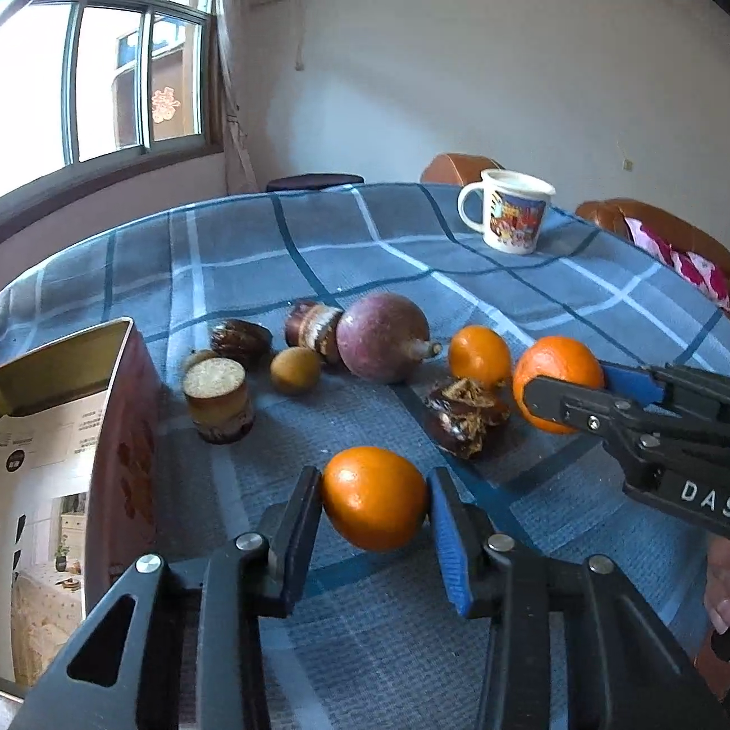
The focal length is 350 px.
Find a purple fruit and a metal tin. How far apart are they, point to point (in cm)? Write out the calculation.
Purple fruit: pixel (382, 333), depth ≈ 17.1 cm
Metal tin: pixel (107, 358), depth ≈ 17.4 cm
Offset in the image plane ≈ 17.5 cm
Depth offset = 17.4 - 17.1 = 0.3 cm
Total distance = sqrt(offset in the image plane^2 + depth offset^2) = sqrt(17.5^2 + 0.3^2) = 17.5 cm
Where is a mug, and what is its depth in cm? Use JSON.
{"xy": [515, 199], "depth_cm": 34.2}
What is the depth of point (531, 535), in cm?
12.8
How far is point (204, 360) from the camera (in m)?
0.18
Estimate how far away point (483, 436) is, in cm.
14.6
